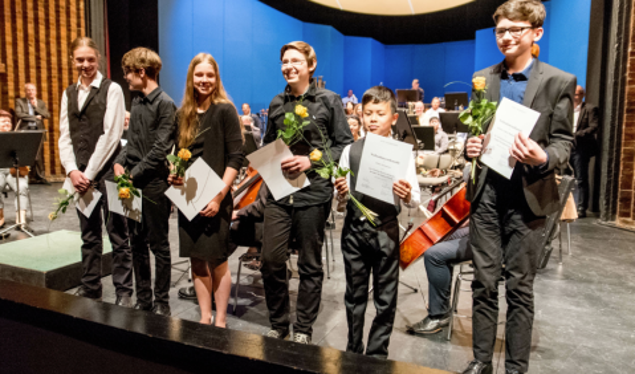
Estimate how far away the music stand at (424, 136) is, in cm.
606.2
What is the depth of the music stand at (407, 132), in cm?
526.2
